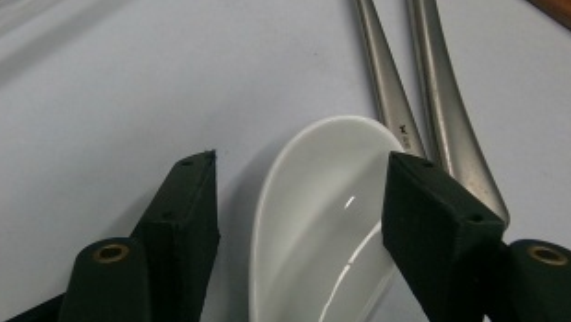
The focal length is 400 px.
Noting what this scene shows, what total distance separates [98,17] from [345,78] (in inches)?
3.59

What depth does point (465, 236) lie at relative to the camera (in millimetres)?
69

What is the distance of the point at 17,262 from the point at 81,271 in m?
0.057

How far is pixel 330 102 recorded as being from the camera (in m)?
0.140

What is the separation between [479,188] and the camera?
12.9 cm

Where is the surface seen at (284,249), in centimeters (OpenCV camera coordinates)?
(0.0, 2.1, 9.7)

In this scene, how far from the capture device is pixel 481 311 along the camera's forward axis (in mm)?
73

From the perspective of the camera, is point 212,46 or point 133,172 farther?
point 212,46

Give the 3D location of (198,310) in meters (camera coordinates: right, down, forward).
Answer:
(-0.017, 0.029, 0.076)

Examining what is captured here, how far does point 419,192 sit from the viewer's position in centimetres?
8.2

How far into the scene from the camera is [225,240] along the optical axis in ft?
0.330

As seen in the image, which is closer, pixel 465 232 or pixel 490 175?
pixel 465 232

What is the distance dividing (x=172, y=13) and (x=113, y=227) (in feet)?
0.270

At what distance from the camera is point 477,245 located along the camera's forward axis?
0.228 ft

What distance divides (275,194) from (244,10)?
86mm

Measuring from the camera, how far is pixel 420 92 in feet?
0.482

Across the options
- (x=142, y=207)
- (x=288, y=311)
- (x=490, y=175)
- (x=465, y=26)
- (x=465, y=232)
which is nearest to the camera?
(x=465, y=232)

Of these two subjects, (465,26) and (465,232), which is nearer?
(465,232)

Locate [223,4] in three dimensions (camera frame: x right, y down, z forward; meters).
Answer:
(-0.024, -0.060, 0.152)

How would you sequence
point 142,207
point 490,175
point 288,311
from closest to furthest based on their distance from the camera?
1. point 288,311
2. point 142,207
3. point 490,175

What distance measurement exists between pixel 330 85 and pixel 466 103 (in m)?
0.052

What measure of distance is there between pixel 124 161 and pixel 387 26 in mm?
112

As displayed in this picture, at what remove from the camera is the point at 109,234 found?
0.107m
